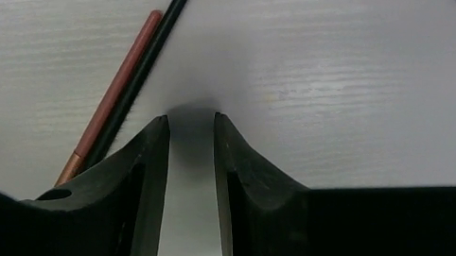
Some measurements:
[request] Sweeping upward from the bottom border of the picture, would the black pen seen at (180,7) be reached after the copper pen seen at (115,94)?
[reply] yes
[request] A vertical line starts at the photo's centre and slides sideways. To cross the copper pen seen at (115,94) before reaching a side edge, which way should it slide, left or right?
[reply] left
